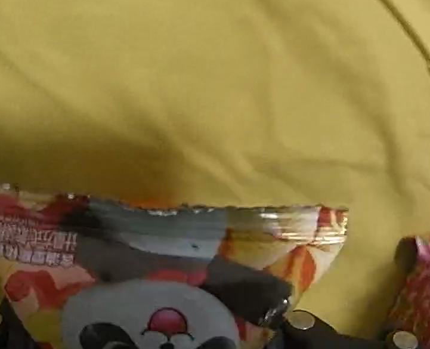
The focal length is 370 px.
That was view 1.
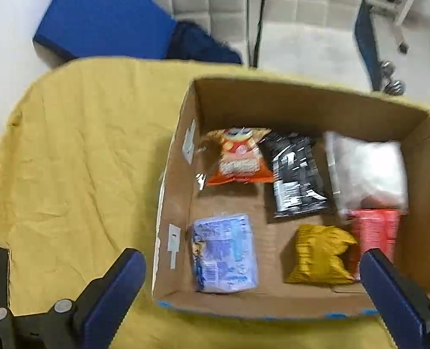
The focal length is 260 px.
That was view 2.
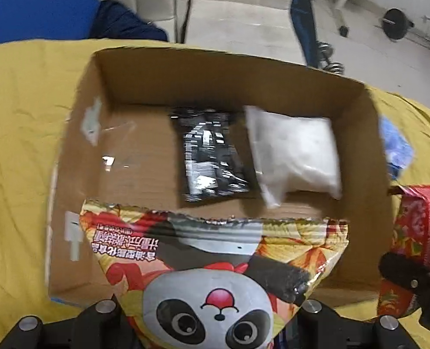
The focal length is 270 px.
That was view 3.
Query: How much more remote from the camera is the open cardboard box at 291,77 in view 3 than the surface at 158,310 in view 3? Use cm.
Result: That's about 23.5 centimetres.
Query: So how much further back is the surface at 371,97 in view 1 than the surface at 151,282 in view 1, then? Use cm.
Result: It's 6.3 centimetres farther away.
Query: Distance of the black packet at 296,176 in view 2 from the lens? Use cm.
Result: Depth: 34.3 centimetres.
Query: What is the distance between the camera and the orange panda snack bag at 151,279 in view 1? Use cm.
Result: The camera is 6.3 centimetres from the orange panda snack bag at 151,279 in view 1.
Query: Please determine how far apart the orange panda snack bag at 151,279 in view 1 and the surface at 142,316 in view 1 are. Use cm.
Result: Best guess: 0.8 centimetres.
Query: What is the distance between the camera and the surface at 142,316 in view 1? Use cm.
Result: Close to 6.3 centimetres.
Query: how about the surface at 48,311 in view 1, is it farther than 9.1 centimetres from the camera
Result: no
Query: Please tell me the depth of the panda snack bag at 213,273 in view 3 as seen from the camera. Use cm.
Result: The camera is 6.3 centimetres from the panda snack bag at 213,273 in view 3.
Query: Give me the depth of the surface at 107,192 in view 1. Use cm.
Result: 10.7 centimetres.
